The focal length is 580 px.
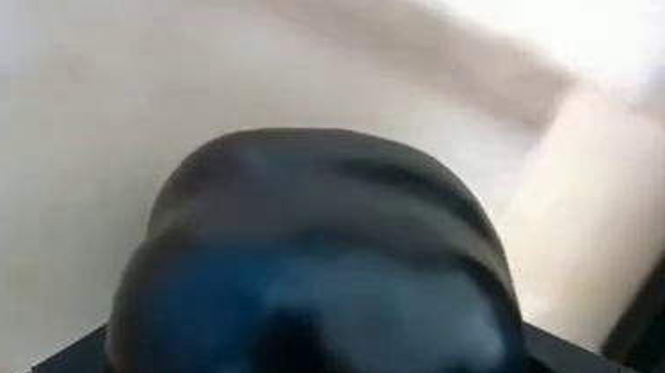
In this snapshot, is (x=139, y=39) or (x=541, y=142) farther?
(x=541, y=142)

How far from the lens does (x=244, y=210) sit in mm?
68

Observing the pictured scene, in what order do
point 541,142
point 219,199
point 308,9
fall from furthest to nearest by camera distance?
point 541,142, point 308,9, point 219,199

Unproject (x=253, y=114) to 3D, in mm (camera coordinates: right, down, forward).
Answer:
(-14, -12, 99)

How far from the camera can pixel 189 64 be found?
0.093 meters

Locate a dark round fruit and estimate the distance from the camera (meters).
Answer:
(310, 331), 0.062 meters

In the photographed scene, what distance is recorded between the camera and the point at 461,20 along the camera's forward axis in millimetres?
106

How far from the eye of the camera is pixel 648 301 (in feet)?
0.476

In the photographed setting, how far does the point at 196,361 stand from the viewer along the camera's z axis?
0.201ft

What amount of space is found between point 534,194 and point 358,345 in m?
0.075

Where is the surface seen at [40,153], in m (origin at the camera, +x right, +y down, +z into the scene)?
(-0.047, -0.005, 0.089)

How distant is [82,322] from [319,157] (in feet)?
0.190

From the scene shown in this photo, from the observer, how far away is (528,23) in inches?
4.38

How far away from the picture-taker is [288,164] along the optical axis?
0.076 metres

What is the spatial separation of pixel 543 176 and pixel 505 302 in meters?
0.060

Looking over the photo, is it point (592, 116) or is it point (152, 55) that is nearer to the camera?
point (152, 55)

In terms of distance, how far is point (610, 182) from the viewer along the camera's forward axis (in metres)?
0.131
